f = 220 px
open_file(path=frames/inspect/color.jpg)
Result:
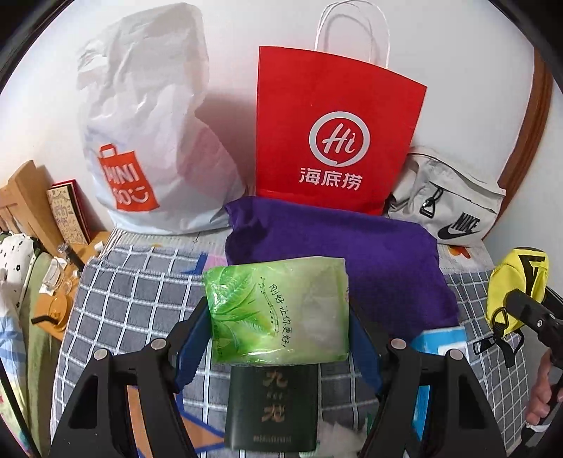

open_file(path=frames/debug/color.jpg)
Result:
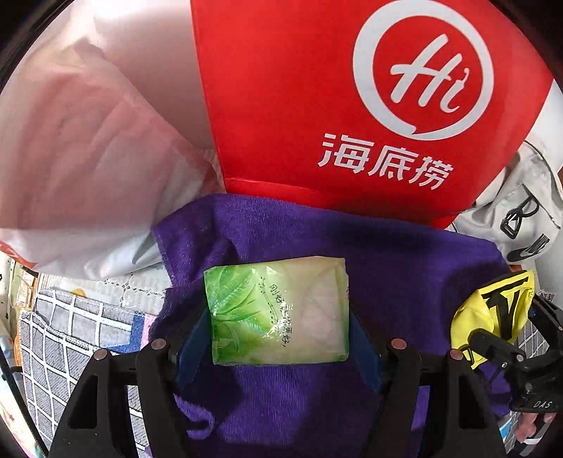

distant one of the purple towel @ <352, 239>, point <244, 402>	purple towel @ <352, 239>
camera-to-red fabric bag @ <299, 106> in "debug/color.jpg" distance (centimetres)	9
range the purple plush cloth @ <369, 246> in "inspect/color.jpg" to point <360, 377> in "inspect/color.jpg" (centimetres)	21
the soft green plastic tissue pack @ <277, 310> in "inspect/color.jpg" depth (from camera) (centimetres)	10
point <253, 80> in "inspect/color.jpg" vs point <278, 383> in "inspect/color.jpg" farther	point <253, 80> in "inspect/color.jpg"
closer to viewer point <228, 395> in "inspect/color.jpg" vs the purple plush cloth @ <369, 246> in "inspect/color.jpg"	point <228, 395> in "inspect/color.jpg"
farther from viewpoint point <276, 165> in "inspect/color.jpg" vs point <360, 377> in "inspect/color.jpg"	point <276, 165> in "inspect/color.jpg"
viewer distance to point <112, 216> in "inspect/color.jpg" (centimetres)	30
